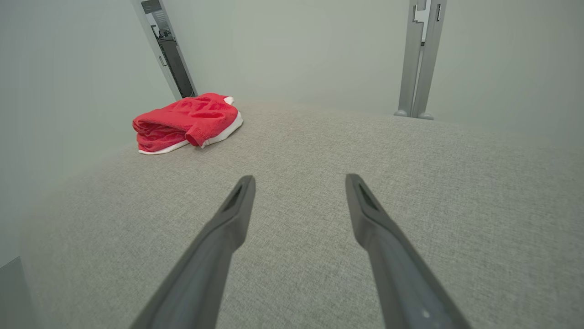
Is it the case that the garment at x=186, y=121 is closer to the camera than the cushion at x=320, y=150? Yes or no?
no
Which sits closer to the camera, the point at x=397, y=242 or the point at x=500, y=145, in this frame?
the point at x=397, y=242
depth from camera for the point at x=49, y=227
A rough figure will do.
Maybe 30 cm.
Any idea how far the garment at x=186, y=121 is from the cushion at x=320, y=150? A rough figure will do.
Just about 23 cm.
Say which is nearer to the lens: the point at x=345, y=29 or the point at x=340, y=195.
That's the point at x=340, y=195.
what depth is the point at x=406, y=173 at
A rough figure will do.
Roughly 24 cm.
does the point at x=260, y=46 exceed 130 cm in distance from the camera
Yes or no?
no
